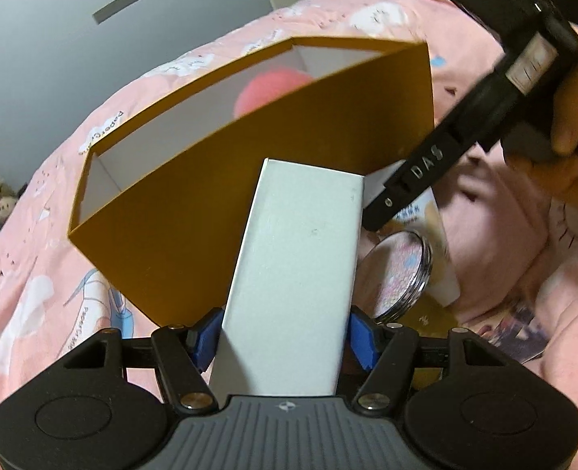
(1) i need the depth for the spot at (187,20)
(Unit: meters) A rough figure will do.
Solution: 1.62 meters.
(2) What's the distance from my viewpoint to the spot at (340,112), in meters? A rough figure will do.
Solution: 0.19 meters.
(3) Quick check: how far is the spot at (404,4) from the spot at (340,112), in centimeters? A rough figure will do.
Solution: 60 centimeters.
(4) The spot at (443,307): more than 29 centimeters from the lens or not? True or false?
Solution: False.
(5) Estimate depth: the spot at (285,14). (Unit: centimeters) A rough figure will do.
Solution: 96 centimeters.
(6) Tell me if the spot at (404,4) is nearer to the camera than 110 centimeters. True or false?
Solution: True.
